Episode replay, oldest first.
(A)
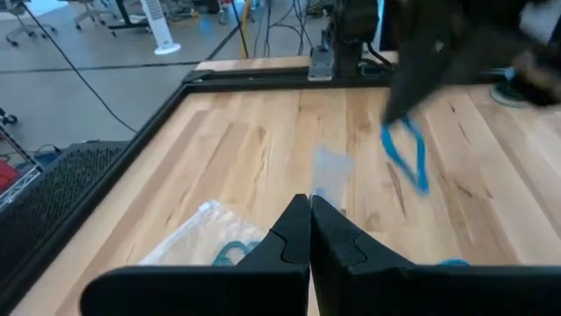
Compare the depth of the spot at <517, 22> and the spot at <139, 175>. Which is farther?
spot at <139, 175>

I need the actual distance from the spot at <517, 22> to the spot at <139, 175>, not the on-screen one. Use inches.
19.0

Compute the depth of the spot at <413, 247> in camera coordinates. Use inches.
12.2

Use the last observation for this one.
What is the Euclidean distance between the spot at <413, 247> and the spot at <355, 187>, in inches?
4.1

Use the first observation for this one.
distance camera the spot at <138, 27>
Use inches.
154.4

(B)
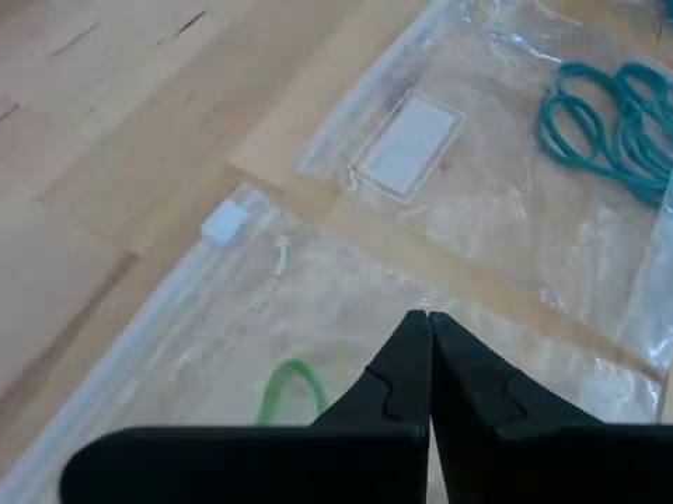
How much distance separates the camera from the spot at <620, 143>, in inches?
7.5

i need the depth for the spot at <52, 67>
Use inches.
7.5

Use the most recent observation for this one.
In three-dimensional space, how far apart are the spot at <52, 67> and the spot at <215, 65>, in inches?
2.4

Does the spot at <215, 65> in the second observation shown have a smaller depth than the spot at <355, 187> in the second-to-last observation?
Yep

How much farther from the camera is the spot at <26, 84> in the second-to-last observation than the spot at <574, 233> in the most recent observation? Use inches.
107.0

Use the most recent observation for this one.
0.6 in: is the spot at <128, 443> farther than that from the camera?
Yep

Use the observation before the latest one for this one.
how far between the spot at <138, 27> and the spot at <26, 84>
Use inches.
63.7

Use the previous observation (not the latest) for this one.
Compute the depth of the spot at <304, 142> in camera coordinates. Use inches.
18.6

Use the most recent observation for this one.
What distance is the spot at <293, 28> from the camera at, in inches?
8.3

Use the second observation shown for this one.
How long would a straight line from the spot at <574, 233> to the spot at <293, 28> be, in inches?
6.0

